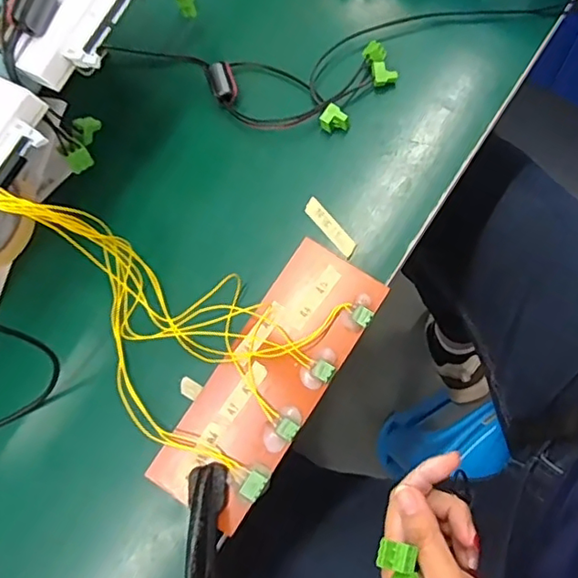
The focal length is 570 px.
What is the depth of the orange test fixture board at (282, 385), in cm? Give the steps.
Edge pixels: (346, 261), (184, 504)
Actual span ≈ 20.3 cm
Span in pixels = sqrt((346 - 184)^2 + (504 - 261)^2) = 292 px
Depth = focal length * actual span / span in pixels = 570 * 20.3 / 292 = 39.6 cm
